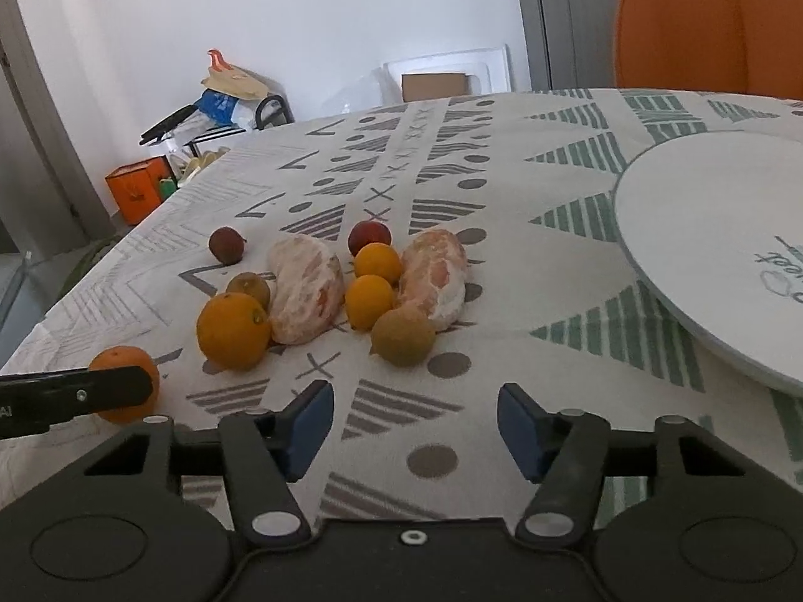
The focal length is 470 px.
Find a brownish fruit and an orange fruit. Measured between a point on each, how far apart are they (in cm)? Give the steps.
Brownish fruit: pixel (367, 231), depth ≈ 26.6 cm
Orange fruit: pixel (232, 324), depth ≈ 21.0 cm
Difference in the image plane ≈ 7.7 cm
Depth difference = 26.6 − 21.0 = 5.6 cm
Straight-line distance = √(difference in the image plane² + depth difference²) = √(7.7² + 5.6²) = 9.5 cm
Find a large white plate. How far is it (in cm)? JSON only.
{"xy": [769, 243], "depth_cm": 20.2}
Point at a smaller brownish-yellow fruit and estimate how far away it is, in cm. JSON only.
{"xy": [246, 282], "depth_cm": 24.8}
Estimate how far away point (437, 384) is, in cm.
19.3
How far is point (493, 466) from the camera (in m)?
0.157
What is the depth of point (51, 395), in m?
0.129
